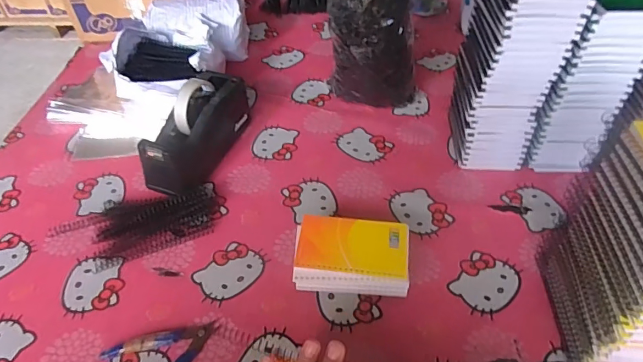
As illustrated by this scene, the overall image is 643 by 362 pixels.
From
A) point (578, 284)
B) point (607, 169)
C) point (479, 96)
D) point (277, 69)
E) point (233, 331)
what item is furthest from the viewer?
point (277, 69)

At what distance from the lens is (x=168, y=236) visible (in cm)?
59.9

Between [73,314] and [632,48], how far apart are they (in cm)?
74.9

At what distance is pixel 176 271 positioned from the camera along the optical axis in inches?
22.21

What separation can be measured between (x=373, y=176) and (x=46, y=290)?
46.9 centimetres

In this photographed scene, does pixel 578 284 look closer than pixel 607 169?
No

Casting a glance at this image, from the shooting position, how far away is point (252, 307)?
52.6 cm

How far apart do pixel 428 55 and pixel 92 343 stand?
2.592 feet

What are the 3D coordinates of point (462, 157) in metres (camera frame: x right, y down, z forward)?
(0.217, -0.037, 0.674)

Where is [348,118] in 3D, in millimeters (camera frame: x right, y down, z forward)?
(47, -111, 778)

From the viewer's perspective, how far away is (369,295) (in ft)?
1.749

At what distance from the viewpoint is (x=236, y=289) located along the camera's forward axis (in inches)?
21.46

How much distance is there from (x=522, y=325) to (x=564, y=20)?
35.2cm

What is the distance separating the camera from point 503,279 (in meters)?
0.544

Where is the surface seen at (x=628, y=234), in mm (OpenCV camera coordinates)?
(259, 45, 368)

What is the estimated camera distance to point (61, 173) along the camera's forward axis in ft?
2.317

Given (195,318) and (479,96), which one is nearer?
(195,318)

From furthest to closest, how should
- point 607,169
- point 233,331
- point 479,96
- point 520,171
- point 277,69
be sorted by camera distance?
point 277,69 > point 520,171 > point 479,96 > point 233,331 > point 607,169

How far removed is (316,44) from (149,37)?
1.138 ft

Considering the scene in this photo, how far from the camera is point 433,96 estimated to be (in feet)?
2.678

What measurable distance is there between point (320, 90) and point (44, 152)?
0.497m

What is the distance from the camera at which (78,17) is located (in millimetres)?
959

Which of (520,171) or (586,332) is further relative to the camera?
(520,171)
